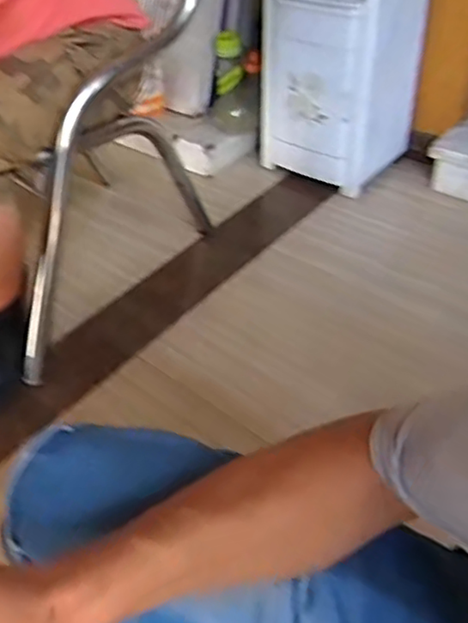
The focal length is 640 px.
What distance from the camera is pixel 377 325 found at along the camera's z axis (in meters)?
1.277

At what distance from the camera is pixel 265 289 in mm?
1326

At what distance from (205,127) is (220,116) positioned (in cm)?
4.7

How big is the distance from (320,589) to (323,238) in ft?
3.499

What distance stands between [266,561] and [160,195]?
1.312 m

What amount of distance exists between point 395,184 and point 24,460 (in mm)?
1315

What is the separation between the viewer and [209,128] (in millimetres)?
1624

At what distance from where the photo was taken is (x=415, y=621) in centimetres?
46.5

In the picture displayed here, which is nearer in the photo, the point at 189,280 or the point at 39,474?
the point at 39,474

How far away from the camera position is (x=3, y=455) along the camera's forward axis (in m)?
1.094

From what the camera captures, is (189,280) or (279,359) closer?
(279,359)

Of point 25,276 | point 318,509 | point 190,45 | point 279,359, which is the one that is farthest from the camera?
point 190,45

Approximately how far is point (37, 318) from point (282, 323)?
0.467m

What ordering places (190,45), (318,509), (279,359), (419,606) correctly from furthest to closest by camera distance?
(190,45), (279,359), (419,606), (318,509)

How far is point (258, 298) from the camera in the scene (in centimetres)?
131.0

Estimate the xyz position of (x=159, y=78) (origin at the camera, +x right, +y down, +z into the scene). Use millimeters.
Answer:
(-205, -647, 1692)

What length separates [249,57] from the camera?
5.381 feet

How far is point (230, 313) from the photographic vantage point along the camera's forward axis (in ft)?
4.203

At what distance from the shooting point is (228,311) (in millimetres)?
1286

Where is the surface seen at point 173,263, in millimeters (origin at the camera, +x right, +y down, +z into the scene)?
(-134, -110, 1398)

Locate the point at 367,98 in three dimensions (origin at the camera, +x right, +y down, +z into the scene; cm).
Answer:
(29.6, -47.8, 141.7)

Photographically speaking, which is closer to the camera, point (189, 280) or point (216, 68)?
point (189, 280)

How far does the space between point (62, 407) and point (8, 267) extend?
28.5 cm
